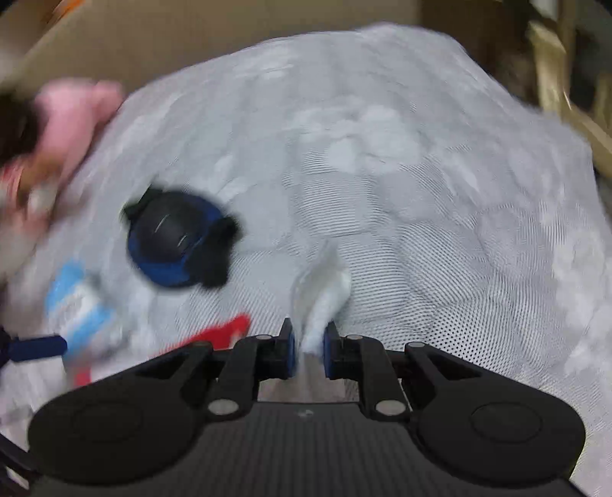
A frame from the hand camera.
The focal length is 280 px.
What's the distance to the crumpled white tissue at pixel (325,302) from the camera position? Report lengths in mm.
141 millimeters
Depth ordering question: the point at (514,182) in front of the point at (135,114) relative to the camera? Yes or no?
Yes
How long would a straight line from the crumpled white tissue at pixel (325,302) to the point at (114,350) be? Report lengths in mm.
198 millimeters
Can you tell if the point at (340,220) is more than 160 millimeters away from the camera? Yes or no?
Yes
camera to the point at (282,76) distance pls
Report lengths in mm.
371 millimeters
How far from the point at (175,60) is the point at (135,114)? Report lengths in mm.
202 millimeters
